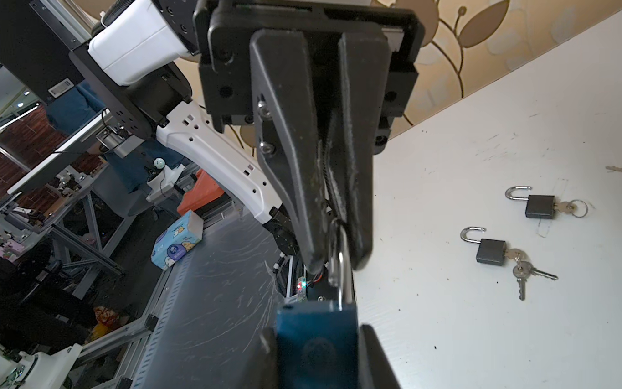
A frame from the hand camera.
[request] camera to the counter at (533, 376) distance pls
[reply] 30.2 centimeters
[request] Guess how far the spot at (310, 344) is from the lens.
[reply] 9.2 centimeters
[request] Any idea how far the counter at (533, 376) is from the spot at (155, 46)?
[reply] 46.8 centimeters
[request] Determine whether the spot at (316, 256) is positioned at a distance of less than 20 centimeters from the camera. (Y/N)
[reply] Y
